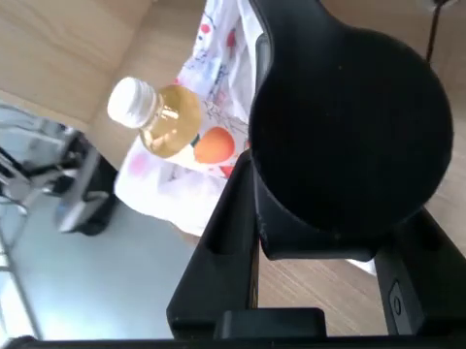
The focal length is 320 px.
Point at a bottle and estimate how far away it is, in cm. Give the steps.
Location: (192, 135)
Edges: (158, 155), (194, 93)
Apparent size = √((194 − 158)² + (155 − 93)²) = 72 px
True size ≈ 6.7 cm
Distance from the camera = focal length × true size / apparent size = 320 × 6.7 / 72 = 29.8 cm
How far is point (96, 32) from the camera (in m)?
0.625
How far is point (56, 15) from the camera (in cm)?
57.6
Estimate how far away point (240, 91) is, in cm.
43.9
